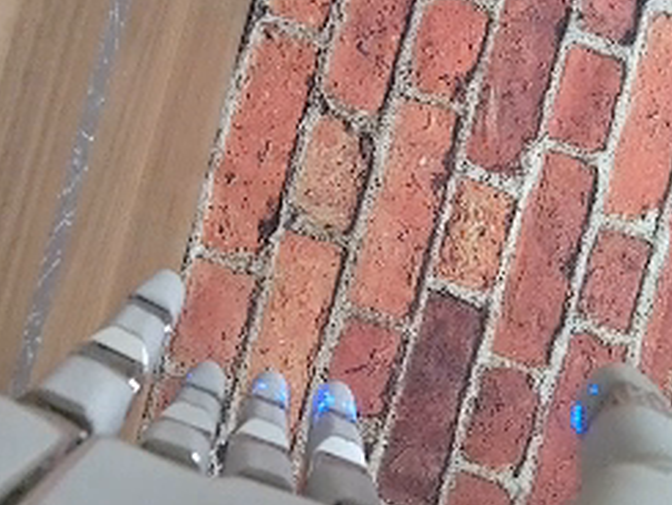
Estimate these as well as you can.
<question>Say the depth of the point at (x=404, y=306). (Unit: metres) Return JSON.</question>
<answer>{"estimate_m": 0.536}</answer>
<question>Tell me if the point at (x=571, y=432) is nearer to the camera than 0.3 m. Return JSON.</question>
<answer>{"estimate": false}</answer>
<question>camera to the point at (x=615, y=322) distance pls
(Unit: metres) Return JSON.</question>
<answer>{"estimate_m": 0.554}</answer>
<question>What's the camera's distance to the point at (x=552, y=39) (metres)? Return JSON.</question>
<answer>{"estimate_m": 0.589}</answer>
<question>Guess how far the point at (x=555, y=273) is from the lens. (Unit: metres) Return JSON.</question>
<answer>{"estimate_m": 0.556}</answer>
